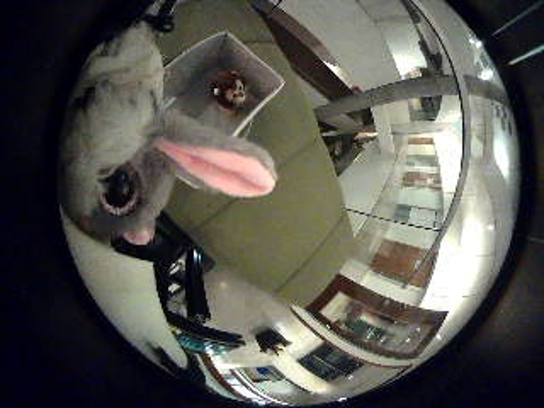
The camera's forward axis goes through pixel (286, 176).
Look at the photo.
**Is the point at (223, 203) farther from the camera than the point at (400, 181)?**
nope

**Distance of the point at (223, 203) relative to the point at (371, 226), in meters? Digits only.**
2.97

**The point at (238, 235) is how far from the camera, in meters? Digits only.**
0.44

**Would the point at (373, 77) be more than 1 metre from the camera in this shot?**
yep

